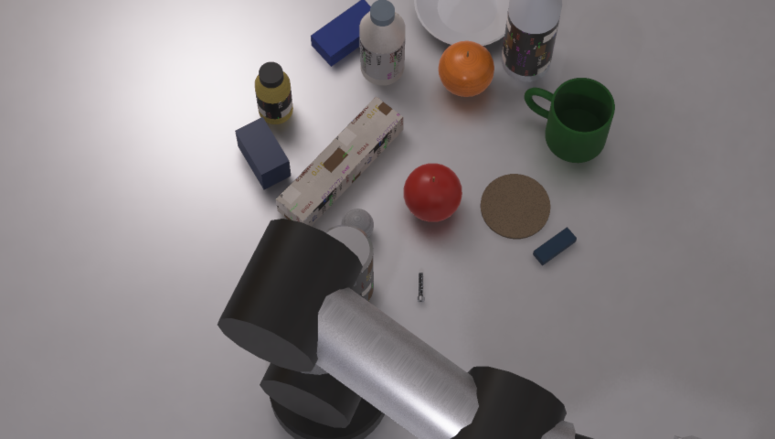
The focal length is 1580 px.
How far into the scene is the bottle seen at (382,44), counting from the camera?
1.93 metres
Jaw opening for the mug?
0.09 metres
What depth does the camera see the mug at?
2.00 metres
